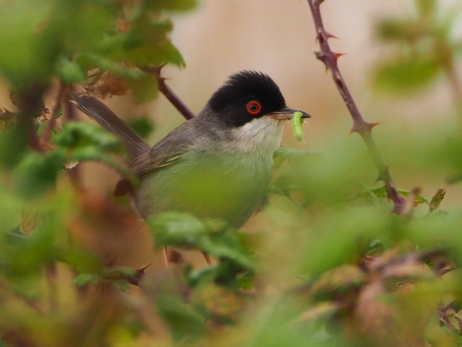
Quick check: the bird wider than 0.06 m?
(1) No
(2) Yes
1
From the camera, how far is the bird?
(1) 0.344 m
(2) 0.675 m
1
